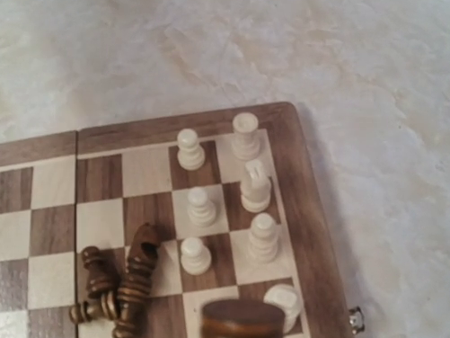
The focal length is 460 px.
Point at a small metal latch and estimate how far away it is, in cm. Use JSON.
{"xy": [357, 315], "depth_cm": 23.6}
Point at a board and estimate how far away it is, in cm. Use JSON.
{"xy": [128, 181], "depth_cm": 27.3}
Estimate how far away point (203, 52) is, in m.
0.354
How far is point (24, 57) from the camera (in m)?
0.364
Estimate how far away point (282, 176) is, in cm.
27.1
